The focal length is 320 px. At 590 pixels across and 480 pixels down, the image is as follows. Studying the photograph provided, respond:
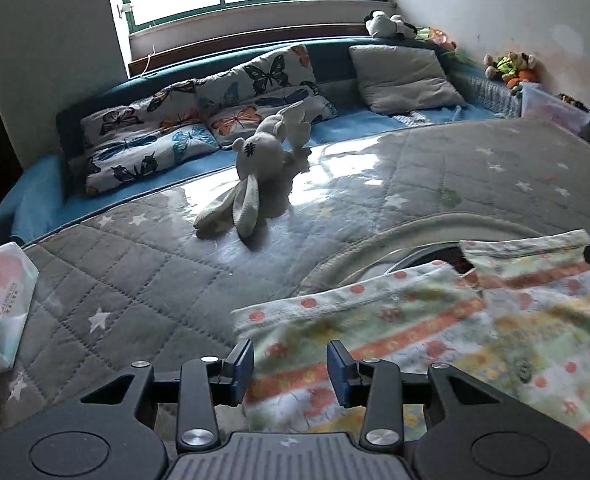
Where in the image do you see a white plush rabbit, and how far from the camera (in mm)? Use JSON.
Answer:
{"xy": [263, 170], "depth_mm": 318}

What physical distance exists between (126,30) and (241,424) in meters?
2.31

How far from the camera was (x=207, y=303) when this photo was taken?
21.6 centimetres

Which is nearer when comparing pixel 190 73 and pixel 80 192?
pixel 80 192

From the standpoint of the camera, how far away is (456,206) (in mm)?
279

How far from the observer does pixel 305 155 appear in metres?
0.38

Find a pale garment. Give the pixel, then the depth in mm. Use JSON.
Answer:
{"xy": [459, 332], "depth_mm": 175}

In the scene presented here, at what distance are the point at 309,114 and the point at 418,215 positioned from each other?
127.3cm

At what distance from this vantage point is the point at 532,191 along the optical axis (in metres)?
0.29

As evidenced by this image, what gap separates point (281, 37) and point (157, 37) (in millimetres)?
820

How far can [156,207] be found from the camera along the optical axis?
1.072 ft

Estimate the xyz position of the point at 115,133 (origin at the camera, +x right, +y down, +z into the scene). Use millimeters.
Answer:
(-821, -509, 1233)

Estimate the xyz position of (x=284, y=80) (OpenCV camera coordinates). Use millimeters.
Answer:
(-47, -786, 1413)

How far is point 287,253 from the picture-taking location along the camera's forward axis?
0.815 feet

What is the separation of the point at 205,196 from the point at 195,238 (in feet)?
0.23

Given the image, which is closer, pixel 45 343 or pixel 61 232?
pixel 45 343

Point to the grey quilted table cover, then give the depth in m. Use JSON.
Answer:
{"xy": [140, 277], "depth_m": 0.243}

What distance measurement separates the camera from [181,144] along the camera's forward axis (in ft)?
3.93

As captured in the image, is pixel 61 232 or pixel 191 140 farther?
pixel 191 140

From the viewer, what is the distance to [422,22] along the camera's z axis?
6.222 ft
